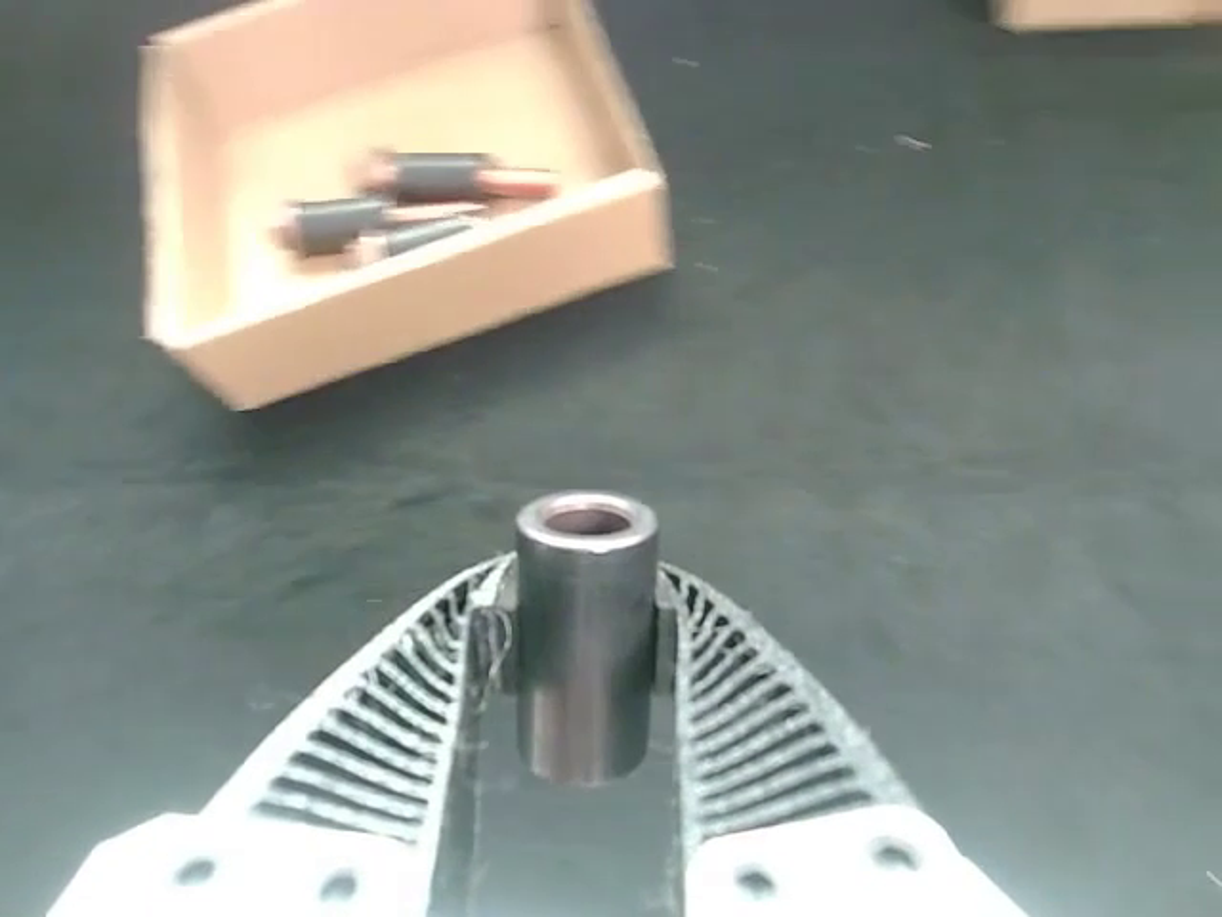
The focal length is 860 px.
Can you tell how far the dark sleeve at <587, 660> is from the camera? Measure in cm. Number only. 11.8
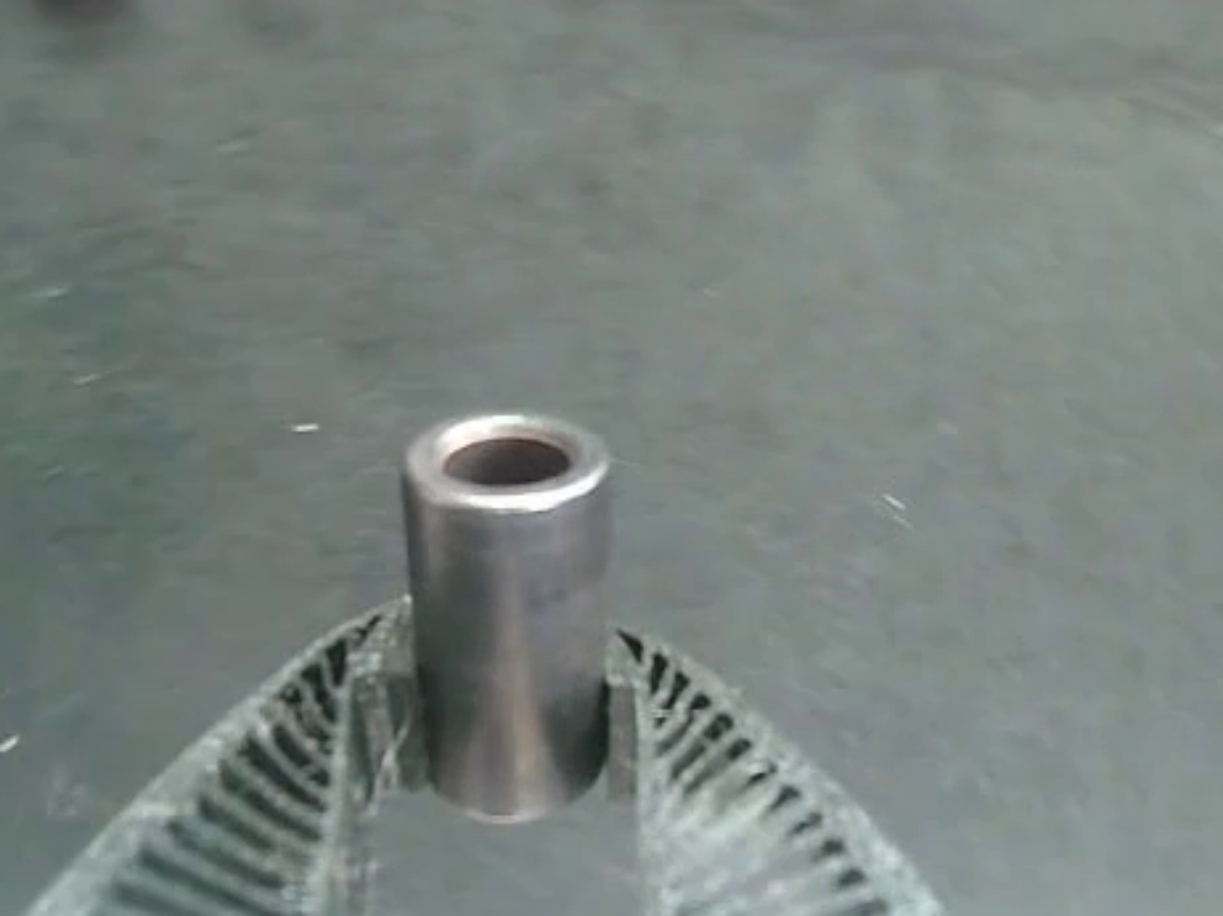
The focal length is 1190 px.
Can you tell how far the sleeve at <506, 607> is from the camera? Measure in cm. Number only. 11.3
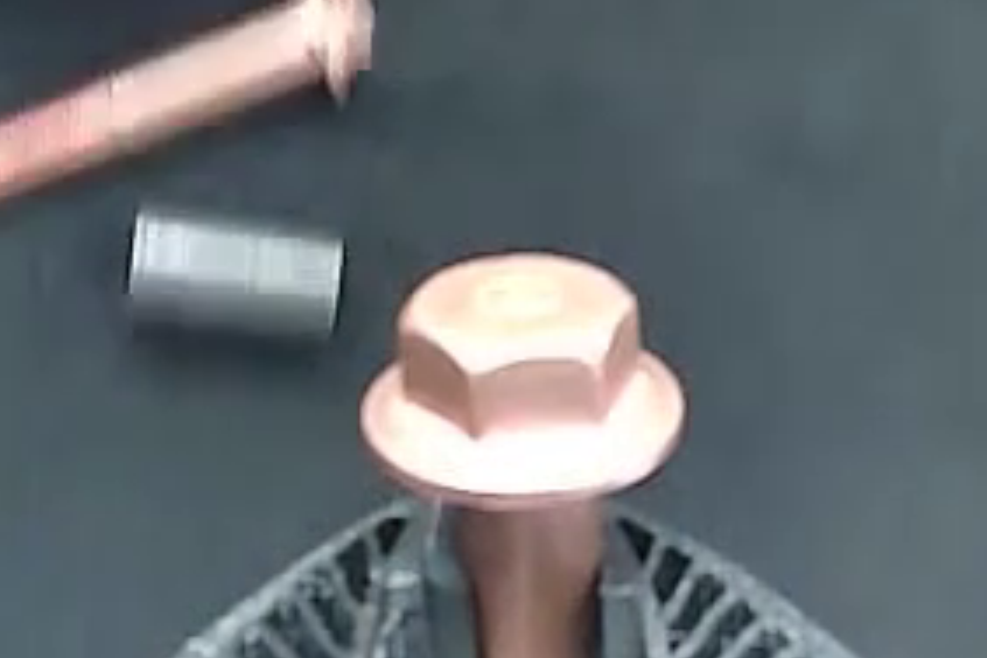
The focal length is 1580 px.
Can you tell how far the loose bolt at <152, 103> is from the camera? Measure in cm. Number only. 28.2
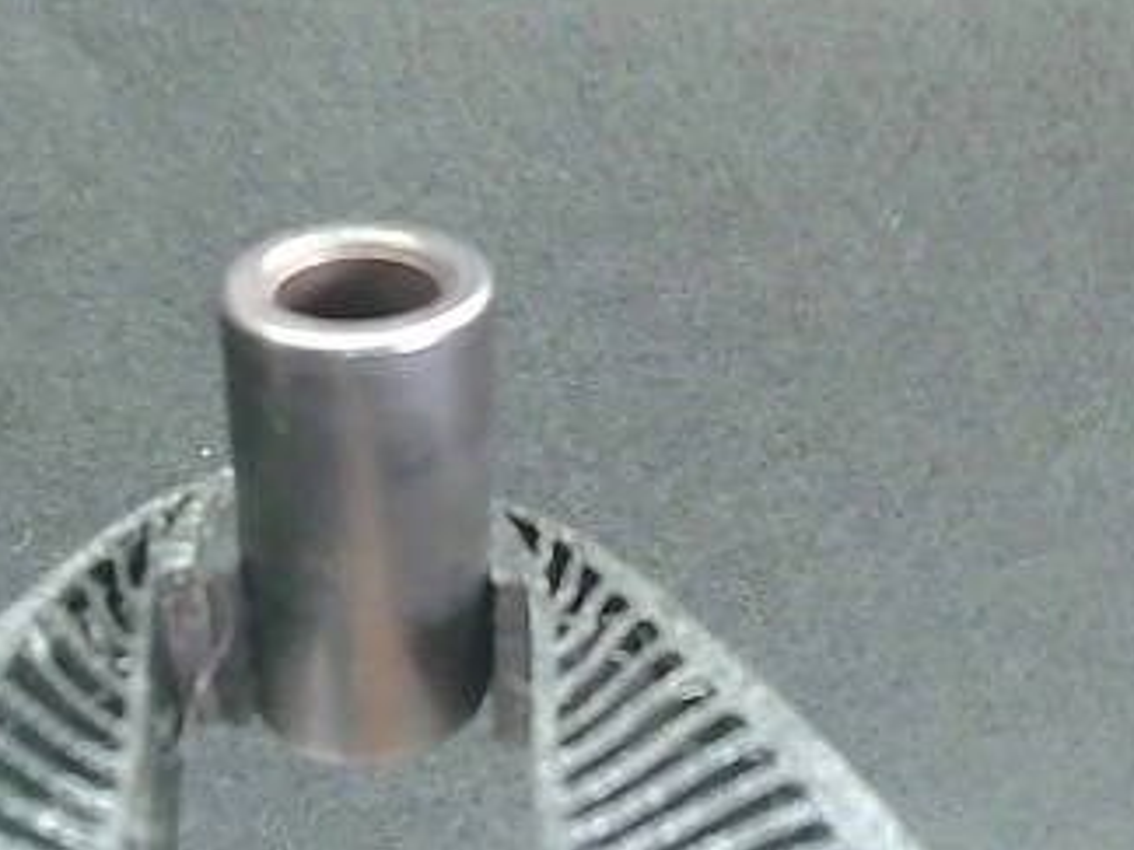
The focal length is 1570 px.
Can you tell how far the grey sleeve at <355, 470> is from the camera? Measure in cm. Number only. 11.2
